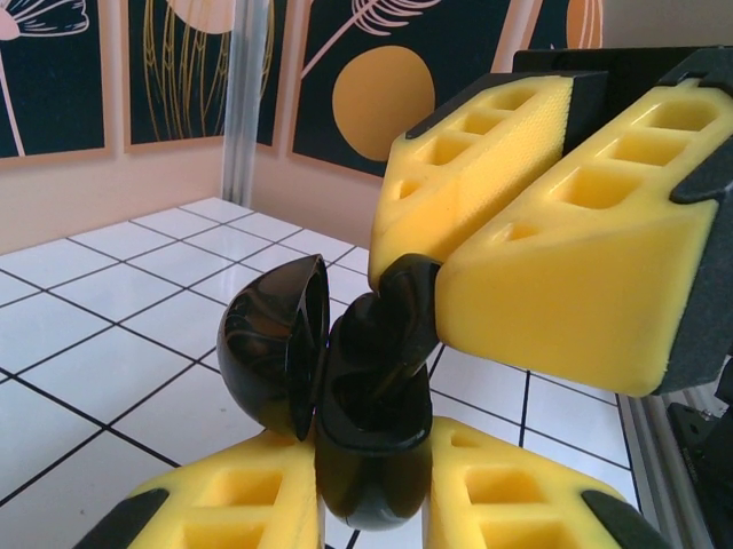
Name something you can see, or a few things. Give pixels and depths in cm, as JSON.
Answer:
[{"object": "glossy black charging case", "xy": [378, 412], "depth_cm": 7.4}, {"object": "black earbud", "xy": [403, 300], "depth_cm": 7.8}]

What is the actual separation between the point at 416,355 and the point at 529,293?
2.1cm

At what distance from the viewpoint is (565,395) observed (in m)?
0.494

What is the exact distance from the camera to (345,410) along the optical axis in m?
0.074

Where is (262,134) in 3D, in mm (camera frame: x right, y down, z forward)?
(-188, -265, 838)

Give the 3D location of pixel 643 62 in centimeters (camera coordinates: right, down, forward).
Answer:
(6.6, -5.1, 10.6)

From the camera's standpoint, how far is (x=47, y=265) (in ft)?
1.708

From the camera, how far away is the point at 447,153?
0.099m

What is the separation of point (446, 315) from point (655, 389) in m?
0.037

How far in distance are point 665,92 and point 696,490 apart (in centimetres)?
45.6

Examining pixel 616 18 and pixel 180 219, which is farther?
pixel 180 219

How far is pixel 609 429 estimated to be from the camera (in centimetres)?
45.6

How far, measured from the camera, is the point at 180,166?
745 mm

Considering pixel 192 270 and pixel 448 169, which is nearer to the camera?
pixel 448 169

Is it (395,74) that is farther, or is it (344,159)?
(344,159)

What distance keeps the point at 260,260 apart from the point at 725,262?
61.2 cm

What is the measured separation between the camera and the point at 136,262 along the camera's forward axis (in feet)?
1.873

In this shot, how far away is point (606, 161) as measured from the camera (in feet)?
0.246
